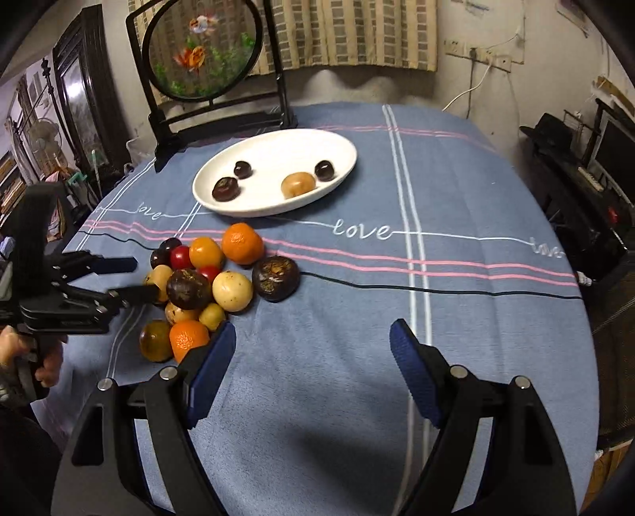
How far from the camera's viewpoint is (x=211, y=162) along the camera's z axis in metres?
0.380

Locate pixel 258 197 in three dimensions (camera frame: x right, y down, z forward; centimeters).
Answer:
(-7.8, -8.6, 32.8)

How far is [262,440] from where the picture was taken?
141mm

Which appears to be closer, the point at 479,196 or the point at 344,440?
the point at 344,440

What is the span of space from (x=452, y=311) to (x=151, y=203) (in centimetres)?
49.1

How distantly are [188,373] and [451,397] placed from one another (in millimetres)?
89

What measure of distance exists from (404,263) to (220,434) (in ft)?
0.740

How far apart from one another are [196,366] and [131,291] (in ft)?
0.460

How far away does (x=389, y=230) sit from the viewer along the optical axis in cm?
26.0

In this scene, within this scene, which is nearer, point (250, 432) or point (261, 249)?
point (250, 432)

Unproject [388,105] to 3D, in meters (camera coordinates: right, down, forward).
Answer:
(0.189, -0.395, 0.515)

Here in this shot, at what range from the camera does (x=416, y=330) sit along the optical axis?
0.184 metres

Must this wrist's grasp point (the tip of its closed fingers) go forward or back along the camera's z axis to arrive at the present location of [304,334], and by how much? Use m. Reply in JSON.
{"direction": "forward", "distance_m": 0.068}

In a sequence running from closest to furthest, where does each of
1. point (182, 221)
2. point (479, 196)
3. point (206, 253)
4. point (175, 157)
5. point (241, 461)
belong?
point (241, 461) → point (206, 253) → point (479, 196) → point (182, 221) → point (175, 157)

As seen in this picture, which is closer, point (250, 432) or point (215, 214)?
point (250, 432)

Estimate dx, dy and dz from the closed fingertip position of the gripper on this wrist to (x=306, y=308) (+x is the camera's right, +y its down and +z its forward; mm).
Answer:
(-8, 7, 85)

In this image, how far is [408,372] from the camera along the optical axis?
0.286 ft

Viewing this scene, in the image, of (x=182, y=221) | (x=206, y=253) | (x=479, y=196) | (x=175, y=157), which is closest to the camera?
(x=206, y=253)

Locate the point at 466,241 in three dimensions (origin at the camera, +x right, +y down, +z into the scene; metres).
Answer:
(0.166, -0.019, 0.229)

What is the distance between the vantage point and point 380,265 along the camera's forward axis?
0.233 meters

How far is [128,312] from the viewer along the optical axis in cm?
22.9

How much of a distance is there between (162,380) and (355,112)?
608 mm

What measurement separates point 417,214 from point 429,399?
240 mm

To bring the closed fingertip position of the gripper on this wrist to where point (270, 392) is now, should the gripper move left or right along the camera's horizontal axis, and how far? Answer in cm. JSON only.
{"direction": "left", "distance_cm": 3.6}

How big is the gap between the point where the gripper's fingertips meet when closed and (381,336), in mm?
83

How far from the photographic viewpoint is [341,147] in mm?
360

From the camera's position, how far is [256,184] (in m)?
0.353
